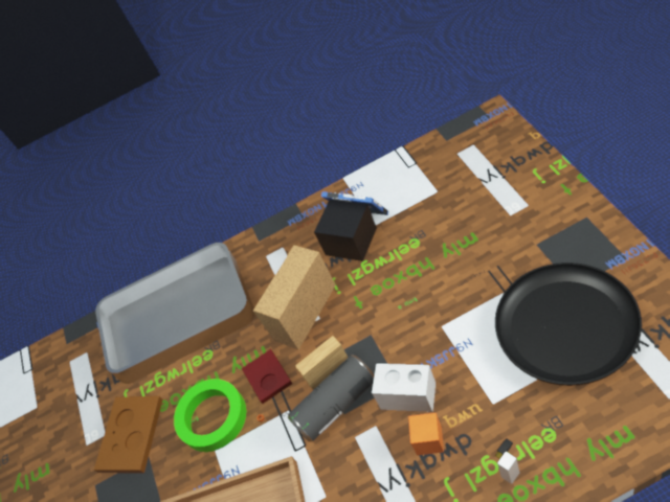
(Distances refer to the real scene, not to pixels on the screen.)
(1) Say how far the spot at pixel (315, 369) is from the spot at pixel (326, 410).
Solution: 6.5 centimetres
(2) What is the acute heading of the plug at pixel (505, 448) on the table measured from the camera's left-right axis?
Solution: 48°
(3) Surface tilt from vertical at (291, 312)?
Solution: 0°
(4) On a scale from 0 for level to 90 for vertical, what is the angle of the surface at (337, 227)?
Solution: 0°
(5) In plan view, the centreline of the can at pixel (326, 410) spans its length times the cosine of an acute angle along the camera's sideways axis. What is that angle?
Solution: 41°
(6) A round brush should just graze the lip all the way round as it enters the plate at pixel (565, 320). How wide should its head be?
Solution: 19.4 centimetres
